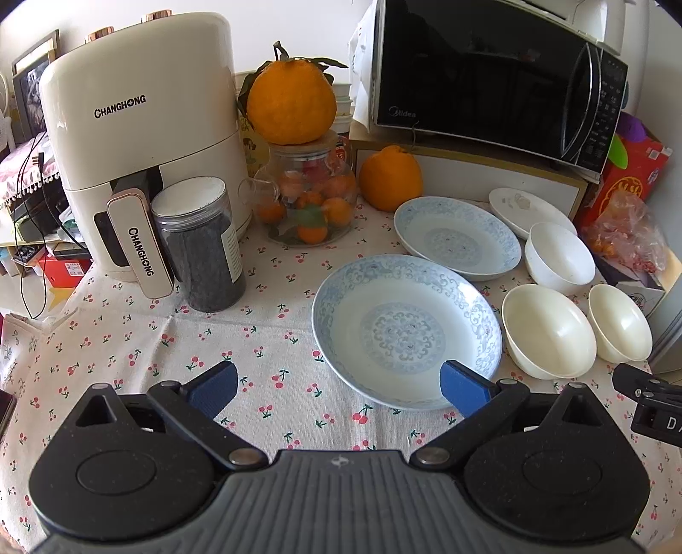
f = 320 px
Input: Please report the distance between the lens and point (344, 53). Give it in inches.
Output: 21.9 inches
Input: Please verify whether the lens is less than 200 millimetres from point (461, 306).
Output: No
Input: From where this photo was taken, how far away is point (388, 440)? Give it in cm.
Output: 22.4 centimetres
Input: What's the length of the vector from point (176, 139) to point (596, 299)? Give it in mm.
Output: 505 millimetres
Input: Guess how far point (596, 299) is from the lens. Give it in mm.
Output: 298 millimetres
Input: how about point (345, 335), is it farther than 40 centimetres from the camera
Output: No
